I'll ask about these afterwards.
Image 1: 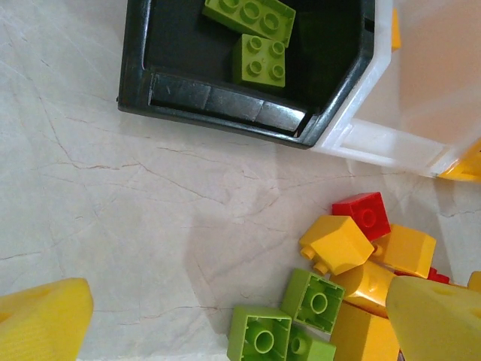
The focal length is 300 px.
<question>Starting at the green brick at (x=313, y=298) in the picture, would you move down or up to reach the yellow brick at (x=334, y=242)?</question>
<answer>Up.</answer>
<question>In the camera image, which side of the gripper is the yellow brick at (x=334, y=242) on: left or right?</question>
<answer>Right.</answer>
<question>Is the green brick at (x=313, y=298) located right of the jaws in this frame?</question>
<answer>Yes.</answer>
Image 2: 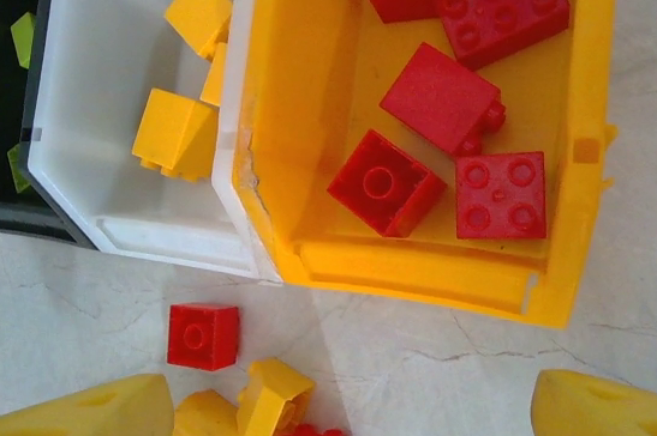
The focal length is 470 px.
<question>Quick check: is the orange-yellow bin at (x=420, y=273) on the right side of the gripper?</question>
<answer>Yes.</answer>
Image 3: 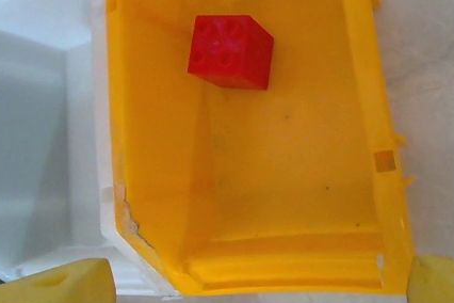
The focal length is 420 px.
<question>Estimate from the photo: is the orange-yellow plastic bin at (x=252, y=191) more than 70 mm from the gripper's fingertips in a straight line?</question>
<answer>Yes.</answer>
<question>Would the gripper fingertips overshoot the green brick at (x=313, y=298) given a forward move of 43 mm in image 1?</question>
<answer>No.</answer>
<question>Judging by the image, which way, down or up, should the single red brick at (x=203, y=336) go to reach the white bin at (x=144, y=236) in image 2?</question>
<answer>Up.</answer>
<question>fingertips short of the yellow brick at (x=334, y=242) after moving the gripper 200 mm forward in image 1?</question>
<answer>No.</answer>
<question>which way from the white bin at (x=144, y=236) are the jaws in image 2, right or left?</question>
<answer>Right.</answer>
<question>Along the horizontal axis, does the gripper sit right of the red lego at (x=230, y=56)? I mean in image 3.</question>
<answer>Yes.</answer>
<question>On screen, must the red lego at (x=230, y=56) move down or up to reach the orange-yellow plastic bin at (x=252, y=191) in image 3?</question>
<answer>Down.</answer>
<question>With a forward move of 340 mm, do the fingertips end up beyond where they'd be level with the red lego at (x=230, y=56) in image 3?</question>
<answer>Yes.</answer>
